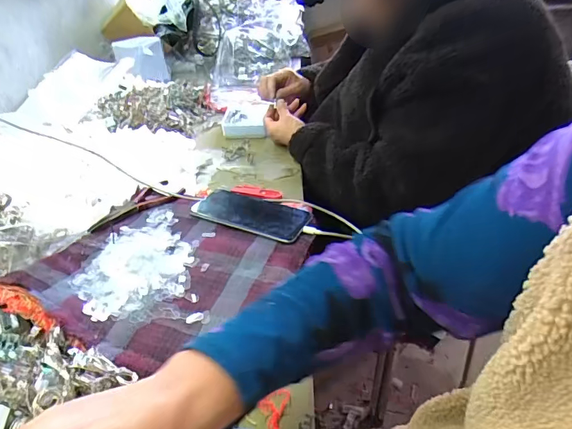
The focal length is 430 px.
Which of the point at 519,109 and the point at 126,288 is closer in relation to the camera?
the point at 126,288

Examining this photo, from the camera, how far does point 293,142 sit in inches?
31.03

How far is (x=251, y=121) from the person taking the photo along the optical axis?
929 millimetres

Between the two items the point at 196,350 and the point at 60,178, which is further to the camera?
the point at 60,178

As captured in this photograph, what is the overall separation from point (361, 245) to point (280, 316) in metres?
0.094

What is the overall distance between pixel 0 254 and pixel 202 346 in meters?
0.362

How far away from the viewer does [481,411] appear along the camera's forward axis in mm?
281

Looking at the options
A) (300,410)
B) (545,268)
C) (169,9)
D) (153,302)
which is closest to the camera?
(545,268)

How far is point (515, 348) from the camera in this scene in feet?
0.788

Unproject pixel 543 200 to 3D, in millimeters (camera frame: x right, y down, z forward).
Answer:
(140, -8, 248)

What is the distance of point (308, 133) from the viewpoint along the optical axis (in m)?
0.775

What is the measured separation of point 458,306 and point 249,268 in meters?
0.251

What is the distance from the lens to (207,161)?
2.618 feet

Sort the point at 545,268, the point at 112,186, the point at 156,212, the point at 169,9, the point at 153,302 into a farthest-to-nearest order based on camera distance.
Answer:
1. the point at 169,9
2. the point at 112,186
3. the point at 156,212
4. the point at 153,302
5. the point at 545,268

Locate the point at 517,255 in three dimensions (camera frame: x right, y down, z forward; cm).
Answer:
(15.1, 2.7, 29.6)

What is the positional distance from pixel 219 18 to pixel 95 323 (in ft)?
4.703

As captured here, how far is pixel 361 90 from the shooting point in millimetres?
684

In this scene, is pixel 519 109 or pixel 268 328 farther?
pixel 519 109

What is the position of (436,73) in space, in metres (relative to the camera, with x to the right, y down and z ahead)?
(0.206, -0.194, 0.613)

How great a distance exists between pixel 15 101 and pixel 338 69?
0.741 meters

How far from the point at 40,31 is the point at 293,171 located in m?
0.855

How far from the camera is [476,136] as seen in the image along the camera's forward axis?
651mm

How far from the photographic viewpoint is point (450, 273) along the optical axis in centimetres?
31.2
